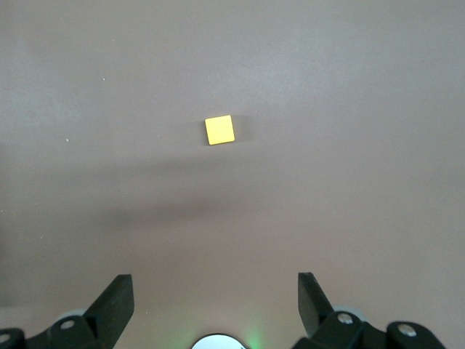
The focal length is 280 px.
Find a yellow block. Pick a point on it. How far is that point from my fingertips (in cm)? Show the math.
Where the fingertips would meet: at (215, 278), depth ≈ 16.4 cm
Yellow block: at (220, 132), depth ≈ 54.0 cm
Ahead = object depth - fingertip depth = 54.0 - 16.4 = 37.6 cm
Right of the fingertips ≈ -1.6 cm
Down from the fingertips ≈ -14.2 cm
Straight-line distance = √(ahead² + right² + down²) = √(37.6² + (-1.6)² + (-14.2)²) = 40.2 cm
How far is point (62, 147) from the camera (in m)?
0.591
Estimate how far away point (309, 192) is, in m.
0.614
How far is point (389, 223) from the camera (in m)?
0.630
